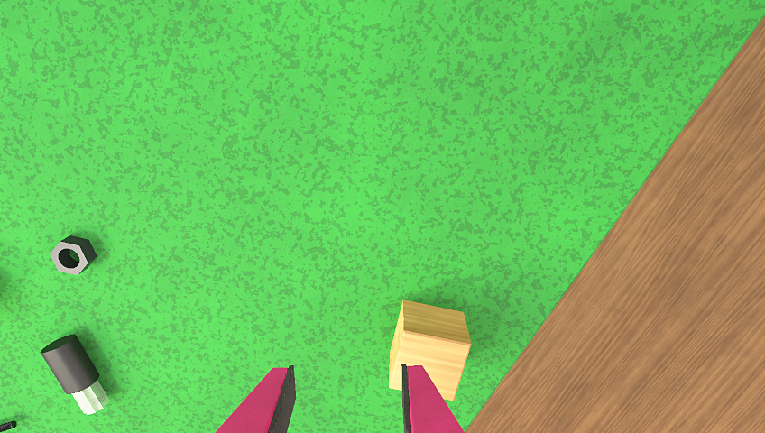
Is the gripper currently to the right of the plug at (76, 373), so that it must move left?
yes

Determine how far the end effector tips are from the block at (430, 345). Reply in plain English.
The separation between the fingertips and the block at (430, 345) measures 11.4 cm.

vertical offset, wrist-cam image, gripper line to the surface at (387, 47)
Reply in plain English.
In the gripper frame, the vertical correction needed to align with the surface at (387, 47) is 8.3 cm up.

In the gripper's frame of reference, is the surface at (224, 13) up or down from the jaws' axis, and how much? Reply in plain English.
In the wrist view, the vertical jog that puts the tool tip in line with the surface at (224, 13) is 9.7 cm up.

How far does the nut at (68, 261) sit from the gripper fingertips? Reply in plain English.
Distance from the fingertips to the nut at (68, 261): 19.7 cm.

What lateral offset do the fingertips have to make up to be aligned with the surface at (224, 13)? Reply in plain English.
Laterally, the surface at (224, 13) lies away from the gripper tips by 6.0 cm to the left.

is the gripper right of the surface at (387, 47)
no

